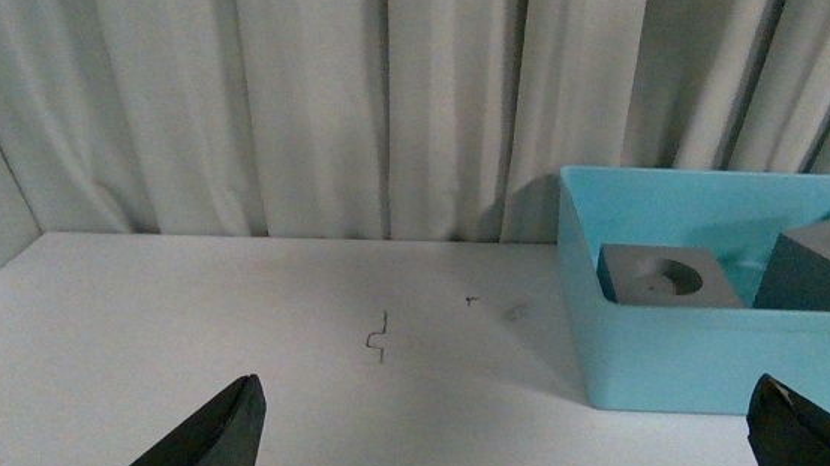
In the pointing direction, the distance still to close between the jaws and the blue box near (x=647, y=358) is 25 centimetres.
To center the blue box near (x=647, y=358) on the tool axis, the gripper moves 14 centimetres to the right and 20 centimetres down.
